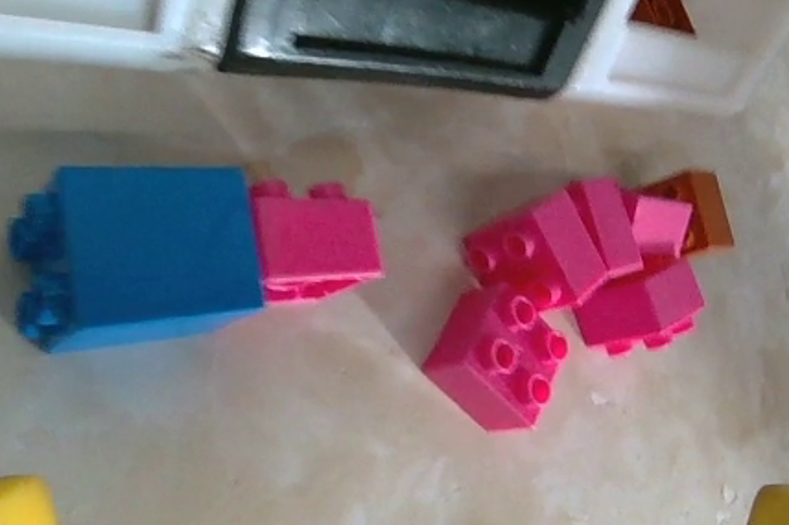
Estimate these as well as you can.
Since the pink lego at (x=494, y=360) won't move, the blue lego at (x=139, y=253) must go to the right in the image to meet it.
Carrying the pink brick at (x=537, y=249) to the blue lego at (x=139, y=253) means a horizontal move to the left in the frame.
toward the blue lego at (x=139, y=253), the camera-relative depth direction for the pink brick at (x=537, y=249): closer
